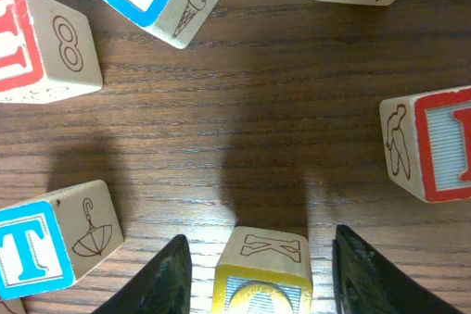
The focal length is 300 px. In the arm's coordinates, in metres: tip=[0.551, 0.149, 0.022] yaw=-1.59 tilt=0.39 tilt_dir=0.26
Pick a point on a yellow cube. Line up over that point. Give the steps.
Yellow cube: pixel (263, 273)
Where the gripper would land: (253, 257)
Gap right in the picture ≈ 0.004 m
Gap up in the picture ≈ -0.003 m
Picture right, in the arm's axes = (cos(yaw), sin(yaw)) = (cos(-1.59), sin(-1.59)) = (-0.019, -1.000)
Picture up, in the arm's axes = (-sin(yaw), cos(yaw)) = (1.000, -0.019)
Move = gap right * picture right + gap up * picture up = 0.004 * (-0.019, -1.000) + (-0.003) * (1.000, -0.019) = (-0.003, -0.004) m
Target = tip + move = (0.551, 0.149) + (-0.003, -0.004) = (0.548, 0.145) m
Length of the move = sqrt((-0.003)^2 + (-0.004)^2) = 0.005 m
Lined up already (within 0.02 m)? 0.005 < 0.02, so yes
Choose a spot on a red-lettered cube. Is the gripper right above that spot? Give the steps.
Red-lettered cube: pixel (462, 131)
Where the gripper would land: (253, 257)
Gap right in the picture ≈ 0.056 m
Gap up in the picture ≈ 0.040 m
Picture right, in the arm's axes = (cos(yaw), sin(yaw)) = (cos(-1.59), sin(-1.59)) = (-0.019, -1.000)
Picture up, in the arm's axes = (-sin(yaw), cos(yaw)) = (1.000, -0.019)
Move = gap right * picture right + gap up * picture up = 0.056 * (-0.019, -1.000) + 0.040 * (1.000, -0.019) = (0.039, -0.057) m
Target = tip + move = (0.551, 0.149) + (0.039, -0.057) = (0.590, 0.092) m
Length of the move = sqrt(0.039^2 + (-0.057)^2) = 0.069 m
Lined up (within 0.02 m)? 0.069 >= 0.02, so no
